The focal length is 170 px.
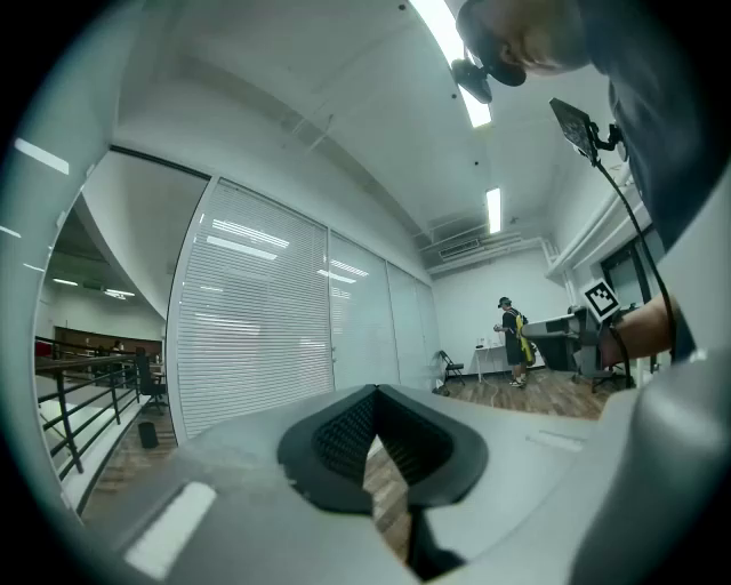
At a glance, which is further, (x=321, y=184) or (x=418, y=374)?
(x=418, y=374)

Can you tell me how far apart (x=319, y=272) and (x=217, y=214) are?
98.0 centimetres

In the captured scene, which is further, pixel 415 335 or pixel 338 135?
pixel 415 335

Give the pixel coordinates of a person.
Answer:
[516, 349]

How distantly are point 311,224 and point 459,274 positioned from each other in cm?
374.2

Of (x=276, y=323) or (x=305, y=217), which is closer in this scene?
(x=276, y=323)

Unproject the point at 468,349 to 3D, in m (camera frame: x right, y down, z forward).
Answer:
(2.394, 1.331, 3.655)

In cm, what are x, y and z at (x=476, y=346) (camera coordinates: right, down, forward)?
(252.8, 124.9, 352.9)

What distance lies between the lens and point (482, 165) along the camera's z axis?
6.539 ft

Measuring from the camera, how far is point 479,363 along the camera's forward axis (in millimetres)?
3457

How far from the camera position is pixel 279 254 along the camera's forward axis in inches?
51.93

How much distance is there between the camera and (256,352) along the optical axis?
3.304 feet

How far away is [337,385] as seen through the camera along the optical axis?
1.427 meters

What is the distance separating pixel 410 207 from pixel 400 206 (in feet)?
0.633

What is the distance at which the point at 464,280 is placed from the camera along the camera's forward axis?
3.945 m

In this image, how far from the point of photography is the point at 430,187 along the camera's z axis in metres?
2.516

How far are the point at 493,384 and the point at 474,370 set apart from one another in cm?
73.9

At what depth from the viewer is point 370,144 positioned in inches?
70.25
